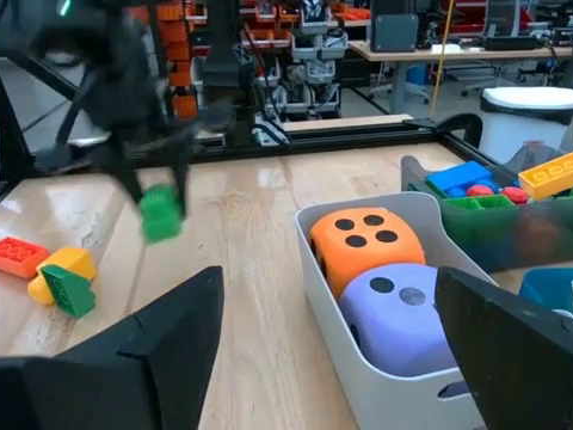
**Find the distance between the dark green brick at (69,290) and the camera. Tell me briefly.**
34.6 centimetres from the camera.

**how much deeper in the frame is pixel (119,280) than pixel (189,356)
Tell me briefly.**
by 32.5 centimetres

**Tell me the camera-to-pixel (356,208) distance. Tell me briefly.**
It's about 36.5 centimetres away.

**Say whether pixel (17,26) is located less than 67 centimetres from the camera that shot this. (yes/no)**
yes

